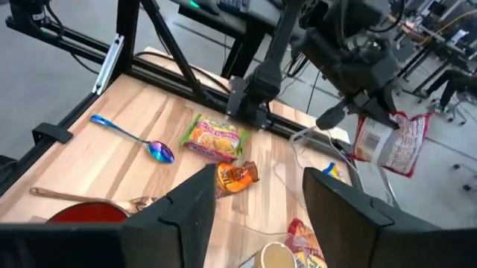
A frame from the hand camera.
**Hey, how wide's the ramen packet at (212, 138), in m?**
0.135 m

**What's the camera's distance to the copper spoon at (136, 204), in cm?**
42.1 cm

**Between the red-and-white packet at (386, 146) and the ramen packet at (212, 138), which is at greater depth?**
the ramen packet

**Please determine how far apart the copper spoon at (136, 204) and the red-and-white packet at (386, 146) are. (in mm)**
438 mm

